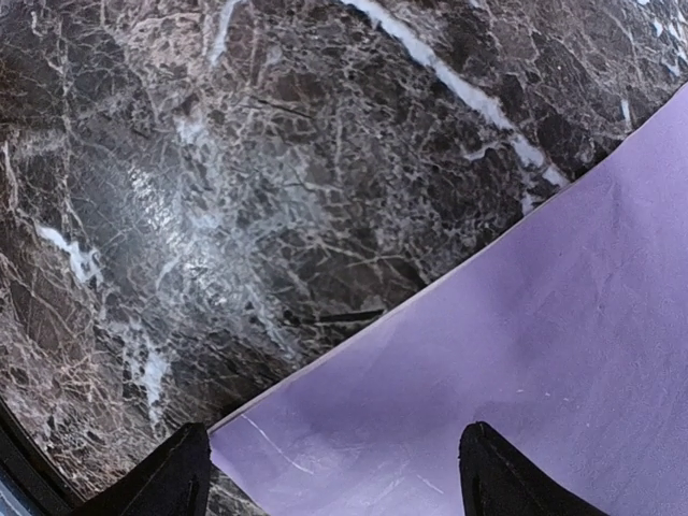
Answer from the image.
Query: how far do my fingers have to go to hit the paper at (553, 339), each way
Report lengths in inches. Roughly is fine. Just the number. Count right and down and forward as positive.
Result: +3, -1, +1
